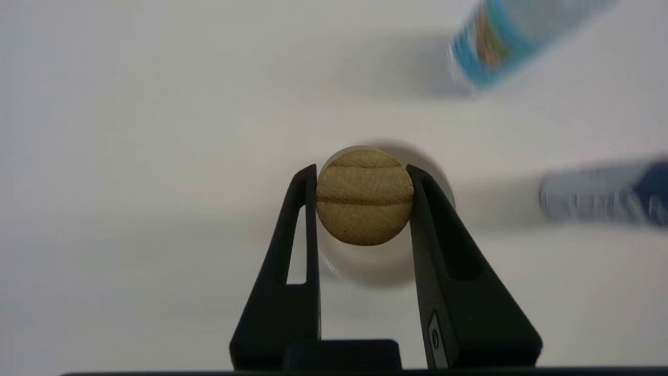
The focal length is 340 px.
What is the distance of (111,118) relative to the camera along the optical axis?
332 mm

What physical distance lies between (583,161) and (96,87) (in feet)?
1.58

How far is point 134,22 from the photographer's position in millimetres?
331

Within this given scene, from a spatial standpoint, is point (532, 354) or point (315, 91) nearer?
point (532, 354)

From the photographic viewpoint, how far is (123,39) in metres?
0.33

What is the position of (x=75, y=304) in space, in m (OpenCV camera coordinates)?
(-0.255, 0.119, 0.334)

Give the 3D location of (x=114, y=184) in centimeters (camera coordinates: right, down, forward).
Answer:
(-21.6, -0.1, 33.3)

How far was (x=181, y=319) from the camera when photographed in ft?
1.08

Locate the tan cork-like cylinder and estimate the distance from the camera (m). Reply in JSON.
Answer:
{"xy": [365, 195], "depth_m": 0.106}

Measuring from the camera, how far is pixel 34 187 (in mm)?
336

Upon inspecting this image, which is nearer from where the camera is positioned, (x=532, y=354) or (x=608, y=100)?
(x=532, y=354)

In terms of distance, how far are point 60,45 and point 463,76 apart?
0.39 meters

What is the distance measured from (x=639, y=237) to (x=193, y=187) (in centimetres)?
43.2

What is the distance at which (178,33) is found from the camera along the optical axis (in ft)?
1.07

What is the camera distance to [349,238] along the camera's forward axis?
108 mm

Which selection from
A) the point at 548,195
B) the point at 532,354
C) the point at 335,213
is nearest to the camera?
the point at 532,354

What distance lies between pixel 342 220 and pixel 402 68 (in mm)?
256

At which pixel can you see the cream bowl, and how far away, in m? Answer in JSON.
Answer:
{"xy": [376, 269], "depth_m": 0.316}

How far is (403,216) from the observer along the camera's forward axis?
4.21 inches
